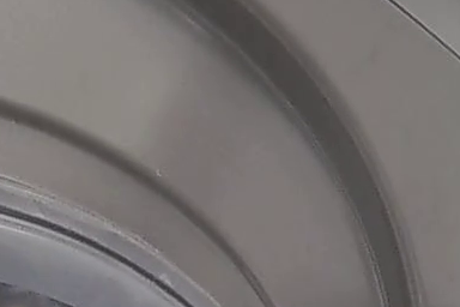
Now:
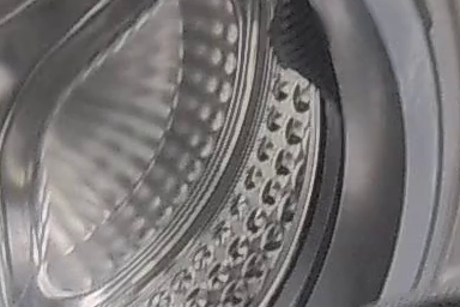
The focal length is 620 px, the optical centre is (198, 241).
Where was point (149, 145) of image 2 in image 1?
out of view
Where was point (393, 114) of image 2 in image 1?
out of view
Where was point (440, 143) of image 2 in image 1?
out of view
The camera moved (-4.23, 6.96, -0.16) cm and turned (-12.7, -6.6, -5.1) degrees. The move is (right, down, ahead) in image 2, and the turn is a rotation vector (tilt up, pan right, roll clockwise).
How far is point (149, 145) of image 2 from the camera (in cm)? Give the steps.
Same point in image 1: out of view, so can't triangulate
Estimated depth ≈ 52.8 cm
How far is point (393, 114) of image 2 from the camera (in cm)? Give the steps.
Same point in image 1: out of view, so can't triangulate
Estimated depth ≈ 21.8 cm
